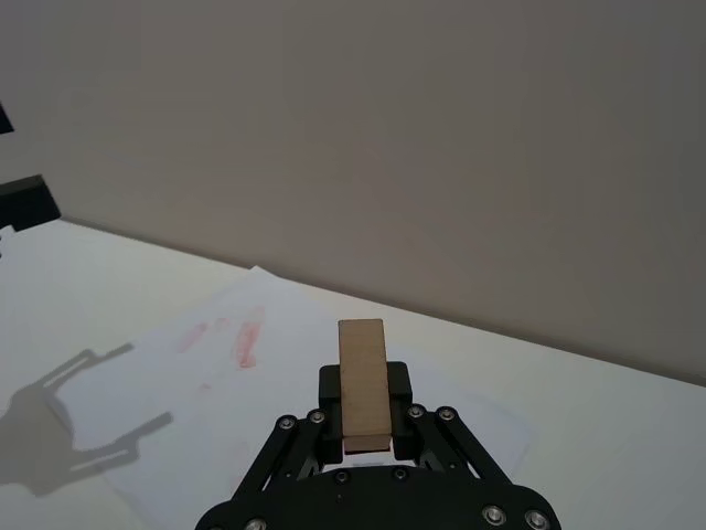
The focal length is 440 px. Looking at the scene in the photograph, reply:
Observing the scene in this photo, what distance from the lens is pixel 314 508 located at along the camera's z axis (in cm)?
10.0

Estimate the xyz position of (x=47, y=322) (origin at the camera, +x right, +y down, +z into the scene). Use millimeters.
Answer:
(-275, 52, 384)

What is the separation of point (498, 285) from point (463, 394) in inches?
4.18

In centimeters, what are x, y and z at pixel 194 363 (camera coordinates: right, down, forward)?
(-13.1, 8.1, 35.2)

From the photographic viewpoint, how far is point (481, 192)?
1.145ft

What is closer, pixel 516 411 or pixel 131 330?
pixel 516 411

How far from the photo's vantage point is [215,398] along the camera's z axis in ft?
1.074

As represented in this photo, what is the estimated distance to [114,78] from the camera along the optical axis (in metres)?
0.404

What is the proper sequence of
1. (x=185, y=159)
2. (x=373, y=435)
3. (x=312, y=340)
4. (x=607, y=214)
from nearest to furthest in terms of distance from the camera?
(x=373, y=435) → (x=607, y=214) → (x=312, y=340) → (x=185, y=159)

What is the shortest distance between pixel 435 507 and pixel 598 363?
32.6 cm

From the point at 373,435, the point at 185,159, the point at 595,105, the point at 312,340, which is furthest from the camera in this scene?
the point at 185,159

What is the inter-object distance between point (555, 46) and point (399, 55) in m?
0.105

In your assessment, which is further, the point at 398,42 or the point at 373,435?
the point at 398,42

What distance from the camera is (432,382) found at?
34.4 cm

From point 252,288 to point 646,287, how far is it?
34.8 cm

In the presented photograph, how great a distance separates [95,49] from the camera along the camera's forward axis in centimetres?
39.3

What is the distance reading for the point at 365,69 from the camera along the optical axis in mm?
327

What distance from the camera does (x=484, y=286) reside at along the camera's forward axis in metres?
0.391

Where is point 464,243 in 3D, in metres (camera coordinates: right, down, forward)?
(0.095, -0.019, 0.377)

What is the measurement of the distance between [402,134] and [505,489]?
0.288m

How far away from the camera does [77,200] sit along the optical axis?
1.668 ft

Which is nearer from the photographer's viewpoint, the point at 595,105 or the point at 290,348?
the point at 595,105

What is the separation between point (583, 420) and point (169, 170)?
1.422ft
